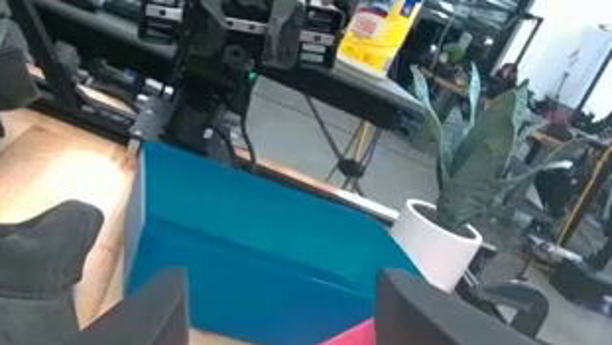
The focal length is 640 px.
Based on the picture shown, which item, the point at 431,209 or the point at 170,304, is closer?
the point at 170,304

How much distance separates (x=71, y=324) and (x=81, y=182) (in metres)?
0.269

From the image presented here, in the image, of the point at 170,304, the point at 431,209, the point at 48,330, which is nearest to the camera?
the point at 170,304

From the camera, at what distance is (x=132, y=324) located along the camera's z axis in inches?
3.05

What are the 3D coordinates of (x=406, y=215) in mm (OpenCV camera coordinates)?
(110, 50, 745)

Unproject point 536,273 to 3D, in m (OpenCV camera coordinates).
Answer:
(1.357, 0.604, 4.005)

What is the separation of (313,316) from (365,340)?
0.171ft

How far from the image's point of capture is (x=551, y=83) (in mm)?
5168

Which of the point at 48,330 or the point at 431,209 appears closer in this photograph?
the point at 48,330

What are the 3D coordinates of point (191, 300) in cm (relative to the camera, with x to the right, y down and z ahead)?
(-8.1, 9.0, 44.0)

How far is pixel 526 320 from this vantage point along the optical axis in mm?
764

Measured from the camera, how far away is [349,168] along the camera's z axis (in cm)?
149.3

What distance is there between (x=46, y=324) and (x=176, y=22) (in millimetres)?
331

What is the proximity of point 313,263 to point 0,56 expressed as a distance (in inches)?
13.78

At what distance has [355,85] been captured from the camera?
3.602 feet

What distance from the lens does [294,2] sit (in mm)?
564

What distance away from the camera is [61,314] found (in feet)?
1.137

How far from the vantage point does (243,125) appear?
0.811 meters

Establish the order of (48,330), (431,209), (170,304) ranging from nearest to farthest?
(170,304) → (48,330) → (431,209)

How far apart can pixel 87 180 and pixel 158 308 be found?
0.554 metres

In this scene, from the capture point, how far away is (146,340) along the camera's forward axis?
7.3 centimetres

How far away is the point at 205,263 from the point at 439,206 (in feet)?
1.234
